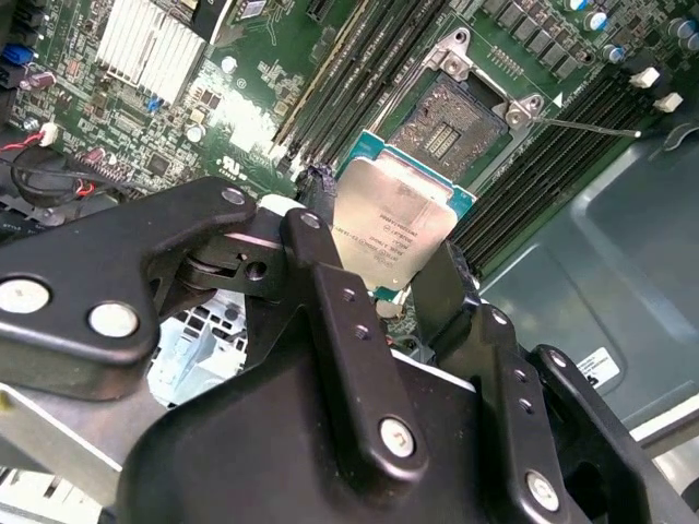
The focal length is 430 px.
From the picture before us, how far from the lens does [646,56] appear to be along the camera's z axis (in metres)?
0.22

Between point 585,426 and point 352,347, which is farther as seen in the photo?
point 585,426

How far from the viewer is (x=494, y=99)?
0.24 metres

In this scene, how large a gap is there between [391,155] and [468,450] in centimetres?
9.7

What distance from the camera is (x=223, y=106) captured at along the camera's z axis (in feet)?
0.81

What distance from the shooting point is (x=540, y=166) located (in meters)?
0.26

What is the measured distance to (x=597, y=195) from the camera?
260 mm

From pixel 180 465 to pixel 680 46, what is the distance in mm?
290

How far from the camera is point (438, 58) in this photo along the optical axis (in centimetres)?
22.9

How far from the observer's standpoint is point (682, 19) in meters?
0.21

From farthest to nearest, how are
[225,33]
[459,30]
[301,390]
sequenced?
[459,30], [225,33], [301,390]

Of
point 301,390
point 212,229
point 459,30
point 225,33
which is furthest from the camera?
point 459,30

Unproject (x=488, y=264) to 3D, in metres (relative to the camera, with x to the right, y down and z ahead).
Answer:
(0.096, 0.004, 0.296)

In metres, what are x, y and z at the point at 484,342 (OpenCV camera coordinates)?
(0.034, 0.021, 0.109)

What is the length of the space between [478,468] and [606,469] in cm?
3.6

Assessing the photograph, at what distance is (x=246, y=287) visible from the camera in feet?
0.36

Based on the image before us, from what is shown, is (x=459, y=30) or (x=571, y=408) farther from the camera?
(x=459, y=30)

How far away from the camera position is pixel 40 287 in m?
0.06

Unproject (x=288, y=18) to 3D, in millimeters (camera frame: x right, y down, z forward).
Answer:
(-31, -125, 223)

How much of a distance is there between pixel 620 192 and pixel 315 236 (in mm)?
217

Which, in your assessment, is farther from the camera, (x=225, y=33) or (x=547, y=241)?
(x=547, y=241)

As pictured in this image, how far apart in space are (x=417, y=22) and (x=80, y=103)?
0.20 m
